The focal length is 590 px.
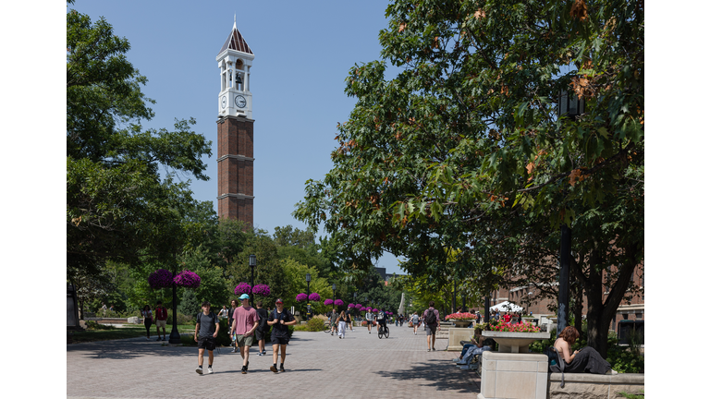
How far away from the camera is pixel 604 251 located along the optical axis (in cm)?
1405

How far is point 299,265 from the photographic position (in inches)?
2886

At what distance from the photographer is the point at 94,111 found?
22969mm

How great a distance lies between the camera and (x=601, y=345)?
14.7m

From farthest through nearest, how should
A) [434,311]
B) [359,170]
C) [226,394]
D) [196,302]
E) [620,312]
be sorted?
[196,302]
[620,312]
[434,311]
[359,170]
[226,394]

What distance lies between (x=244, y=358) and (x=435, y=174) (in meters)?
8.92

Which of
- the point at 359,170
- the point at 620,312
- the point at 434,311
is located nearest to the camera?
the point at 359,170

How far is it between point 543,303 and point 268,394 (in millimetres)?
58199

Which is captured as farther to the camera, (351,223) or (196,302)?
(196,302)

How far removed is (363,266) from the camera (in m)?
12.8

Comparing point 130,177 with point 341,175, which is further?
point 130,177

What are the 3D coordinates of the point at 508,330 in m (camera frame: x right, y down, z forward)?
(2.44, 2.09, 9.43)

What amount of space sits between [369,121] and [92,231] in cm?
1090

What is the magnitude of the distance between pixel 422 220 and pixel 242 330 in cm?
919

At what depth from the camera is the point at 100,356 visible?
58.1 ft

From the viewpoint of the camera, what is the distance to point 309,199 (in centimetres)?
1304

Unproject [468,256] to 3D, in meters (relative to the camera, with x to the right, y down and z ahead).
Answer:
(2.45, 1.23, 12.79)

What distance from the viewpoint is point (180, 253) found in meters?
22.4

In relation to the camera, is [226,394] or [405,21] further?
[405,21]

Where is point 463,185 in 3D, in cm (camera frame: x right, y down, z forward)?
(134, -18, 727)

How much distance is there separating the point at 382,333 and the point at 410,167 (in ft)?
74.4

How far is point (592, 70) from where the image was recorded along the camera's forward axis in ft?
27.2

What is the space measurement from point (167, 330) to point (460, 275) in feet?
88.0
